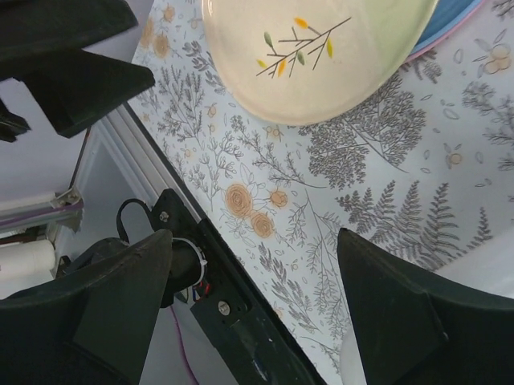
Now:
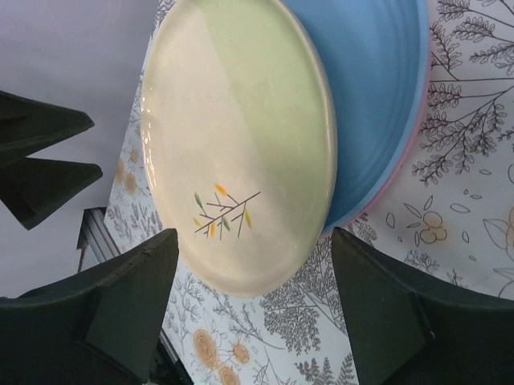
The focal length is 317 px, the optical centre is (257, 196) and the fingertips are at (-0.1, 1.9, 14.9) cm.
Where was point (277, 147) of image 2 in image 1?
out of view
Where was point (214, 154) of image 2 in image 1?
out of view
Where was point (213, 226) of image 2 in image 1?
[283, 64]
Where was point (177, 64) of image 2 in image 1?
out of view
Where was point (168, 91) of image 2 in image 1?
out of view
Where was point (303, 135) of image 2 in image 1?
out of view
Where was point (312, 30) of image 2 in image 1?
out of view
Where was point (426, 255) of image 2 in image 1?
[485, 85]
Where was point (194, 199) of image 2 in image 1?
[263, 39]
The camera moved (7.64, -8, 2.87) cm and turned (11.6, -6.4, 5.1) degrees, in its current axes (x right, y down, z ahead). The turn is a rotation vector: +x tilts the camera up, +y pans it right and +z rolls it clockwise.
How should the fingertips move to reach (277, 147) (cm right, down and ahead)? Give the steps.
Match in image 1: out of view, so can't triangulate
Depth ≈ 17.8 cm
Right of the camera = (x − centre x) × depth / focal length = (277 − 257) × 17.8 / 317 = 1.1 cm
Down from the camera = (y − centre y) × depth / focal length = (147 − 196) × 17.8 / 317 = -2.8 cm
Offset = (right, down, depth) − fingertips = (1.1, -2.8, 17.8) − (-0.1, 1.9, 14.9) = (1.2, -4.7, 2.9) cm
Between the fingers? no
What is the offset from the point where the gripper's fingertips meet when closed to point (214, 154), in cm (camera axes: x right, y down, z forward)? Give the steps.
Match in image 1: out of view, so can't triangulate
Depth ≈ 22.4 cm
Right of the camera = (x − centre x) × depth / focal length = (214 − 257) × 22.4 / 317 = -3.0 cm
Down from the camera = (y − centre y) × depth / focal length = (154 − 196) × 22.4 / 317 = -3.0 cm
Offset = (right, down, depth) − fingertips = (-3.0, -3.0, 22.4) − (-0.1, 1.9, 14.9) = (-2.9, -4.9, 7.5) cm
Between the fingers? no
